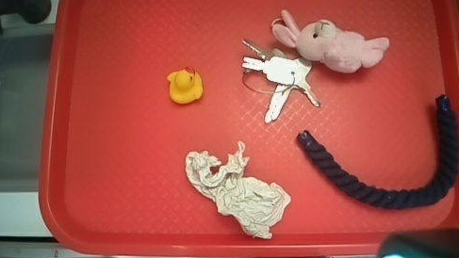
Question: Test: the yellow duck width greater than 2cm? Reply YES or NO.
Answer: YES

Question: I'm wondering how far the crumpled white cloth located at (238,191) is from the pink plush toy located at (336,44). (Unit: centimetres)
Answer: 16cm

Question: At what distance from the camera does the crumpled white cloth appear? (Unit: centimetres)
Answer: 27cm

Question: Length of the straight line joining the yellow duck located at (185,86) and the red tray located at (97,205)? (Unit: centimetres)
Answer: 14cm

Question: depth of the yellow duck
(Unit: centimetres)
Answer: 28cm

